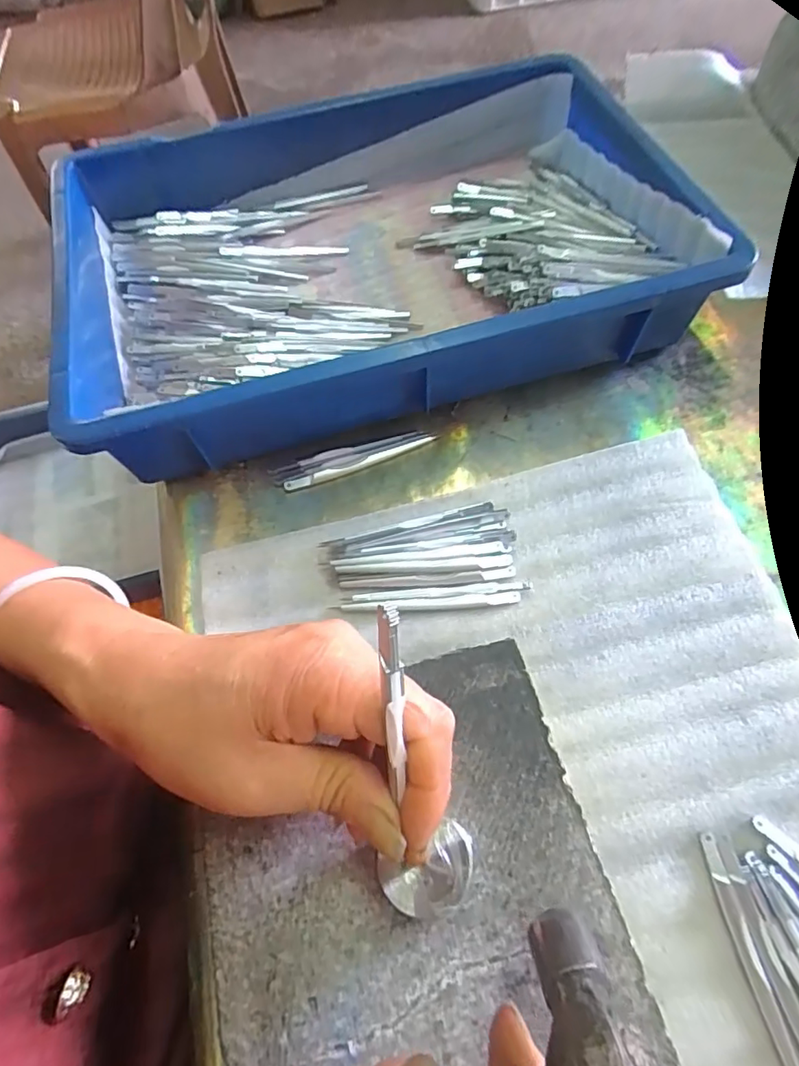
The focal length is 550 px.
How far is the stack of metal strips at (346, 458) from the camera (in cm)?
37.3
